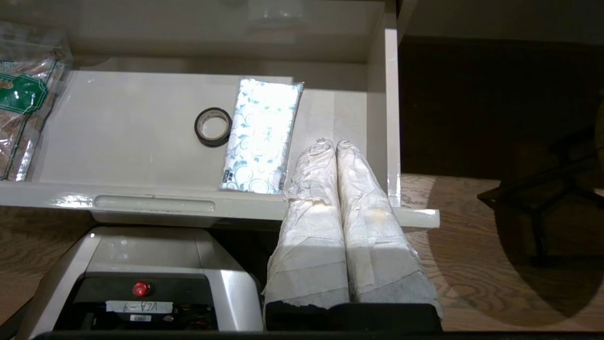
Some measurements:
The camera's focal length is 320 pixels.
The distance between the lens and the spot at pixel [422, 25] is 94.8 centimetres.
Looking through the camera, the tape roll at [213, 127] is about 55.3 centimetres away.
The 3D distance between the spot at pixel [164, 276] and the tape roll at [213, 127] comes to 31.3 centimetres.
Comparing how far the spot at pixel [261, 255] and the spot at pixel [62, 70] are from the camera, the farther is the spot at pixel [261, 255].
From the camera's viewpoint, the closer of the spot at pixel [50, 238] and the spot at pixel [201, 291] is the spot at pixel [201, 291].
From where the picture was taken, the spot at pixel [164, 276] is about 62.1 centimetres away.
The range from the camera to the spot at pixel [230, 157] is 51.0 centimetres.
